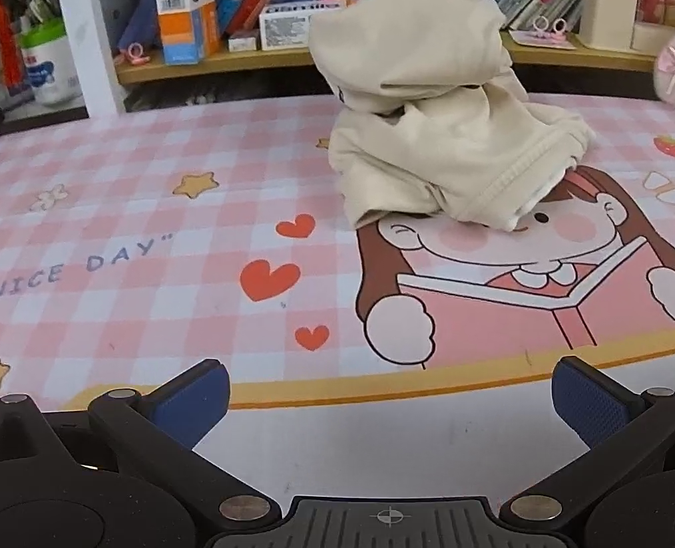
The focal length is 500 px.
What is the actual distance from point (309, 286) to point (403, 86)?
130 millimetres

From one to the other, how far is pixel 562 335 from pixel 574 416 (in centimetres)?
11.9

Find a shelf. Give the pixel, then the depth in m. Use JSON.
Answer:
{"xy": [231, 67], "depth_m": 0.469}

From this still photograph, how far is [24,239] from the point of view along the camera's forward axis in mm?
322

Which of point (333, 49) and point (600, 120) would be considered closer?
point (333, 49)

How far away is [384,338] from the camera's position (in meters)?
0.235

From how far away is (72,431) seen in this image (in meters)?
0.086

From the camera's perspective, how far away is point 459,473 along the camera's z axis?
18.0cm

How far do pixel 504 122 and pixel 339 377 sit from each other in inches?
7.08

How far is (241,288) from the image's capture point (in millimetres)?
267

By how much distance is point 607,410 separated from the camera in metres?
0.099

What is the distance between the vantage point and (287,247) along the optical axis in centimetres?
29.1

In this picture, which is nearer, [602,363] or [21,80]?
[602,363]

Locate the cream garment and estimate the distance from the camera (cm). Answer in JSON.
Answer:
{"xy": [437, 117], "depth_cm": 28.5}

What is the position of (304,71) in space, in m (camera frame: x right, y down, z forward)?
(-0.039, -0.215, 0.499)

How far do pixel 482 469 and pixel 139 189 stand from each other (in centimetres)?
30.4

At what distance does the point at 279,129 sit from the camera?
402 mm

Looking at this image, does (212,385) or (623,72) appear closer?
(212,385)

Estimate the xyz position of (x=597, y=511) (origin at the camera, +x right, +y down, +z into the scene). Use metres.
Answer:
(0.034, 0.033, 0.055)
